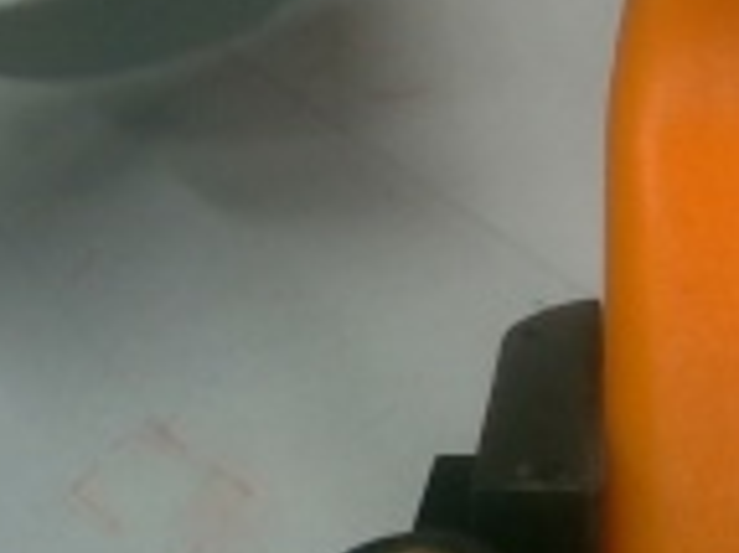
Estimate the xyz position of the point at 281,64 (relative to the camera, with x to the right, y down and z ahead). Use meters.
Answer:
(-0.026, -0.068, 0.381)

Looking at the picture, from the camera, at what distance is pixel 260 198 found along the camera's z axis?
334 millimetres

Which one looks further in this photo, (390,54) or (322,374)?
(390,54)

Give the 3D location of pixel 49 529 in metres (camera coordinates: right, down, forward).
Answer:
(-0.070, 0.058, 0.273)

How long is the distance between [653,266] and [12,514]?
0.225 meters

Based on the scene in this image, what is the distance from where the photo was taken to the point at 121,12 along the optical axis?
0.276 m

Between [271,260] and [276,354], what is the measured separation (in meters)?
0.036

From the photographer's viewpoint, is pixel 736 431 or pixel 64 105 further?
pixel 64 105

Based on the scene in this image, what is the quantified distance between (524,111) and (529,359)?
232mm

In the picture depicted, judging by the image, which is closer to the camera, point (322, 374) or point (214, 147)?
point (322, 374)

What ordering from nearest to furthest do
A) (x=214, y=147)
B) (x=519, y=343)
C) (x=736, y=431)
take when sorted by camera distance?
(x=736, y=431), (x=519, y=343), (x=214, y=147)

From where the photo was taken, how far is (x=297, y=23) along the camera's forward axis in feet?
1.295

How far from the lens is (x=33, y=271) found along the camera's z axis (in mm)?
348

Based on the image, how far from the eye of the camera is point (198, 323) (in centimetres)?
30.6

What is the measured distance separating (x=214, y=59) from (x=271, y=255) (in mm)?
109

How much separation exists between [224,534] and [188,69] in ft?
0.640

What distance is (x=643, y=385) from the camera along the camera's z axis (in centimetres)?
8.5

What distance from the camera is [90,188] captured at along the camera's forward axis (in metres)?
0.368

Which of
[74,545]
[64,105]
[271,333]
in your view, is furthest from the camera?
[64,105]

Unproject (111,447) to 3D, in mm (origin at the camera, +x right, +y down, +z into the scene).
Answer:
(-59, 41, 285)

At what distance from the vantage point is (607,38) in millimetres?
329

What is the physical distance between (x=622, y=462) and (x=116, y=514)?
0.204m

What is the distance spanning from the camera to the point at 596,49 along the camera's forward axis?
0.328 m
